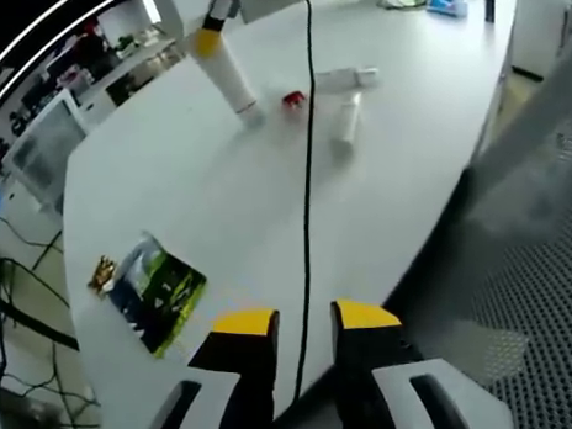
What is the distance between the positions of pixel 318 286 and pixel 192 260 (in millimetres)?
153

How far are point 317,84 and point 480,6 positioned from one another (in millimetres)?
999

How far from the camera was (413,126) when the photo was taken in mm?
312

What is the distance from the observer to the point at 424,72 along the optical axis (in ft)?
1.25

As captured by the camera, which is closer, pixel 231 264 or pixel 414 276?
pixel 414 276

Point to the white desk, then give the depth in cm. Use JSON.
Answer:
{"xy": [216, 185], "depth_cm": 35.9}

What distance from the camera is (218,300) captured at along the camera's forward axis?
10.10 inches

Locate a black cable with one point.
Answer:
(307, 197)

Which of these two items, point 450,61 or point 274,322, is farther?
point 450,61

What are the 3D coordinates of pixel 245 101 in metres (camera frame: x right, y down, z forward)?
(-0.068, -0.181, 0.394)

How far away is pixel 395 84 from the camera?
38.1cm

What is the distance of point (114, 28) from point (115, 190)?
567.9cm

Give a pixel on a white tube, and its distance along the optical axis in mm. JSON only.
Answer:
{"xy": [227, 79], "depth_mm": 351}

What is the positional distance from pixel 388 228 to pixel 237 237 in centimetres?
16.5

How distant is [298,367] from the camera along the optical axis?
0.20 metres

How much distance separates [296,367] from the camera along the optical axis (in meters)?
0.20

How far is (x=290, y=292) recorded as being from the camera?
9.44 inches

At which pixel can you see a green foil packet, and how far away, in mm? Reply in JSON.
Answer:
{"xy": [158, 290], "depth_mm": 281}

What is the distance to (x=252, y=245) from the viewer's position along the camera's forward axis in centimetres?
28.3

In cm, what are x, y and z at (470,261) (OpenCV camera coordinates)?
(16.0, 4.7, 18.7)

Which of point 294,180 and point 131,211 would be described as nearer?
point 294,180
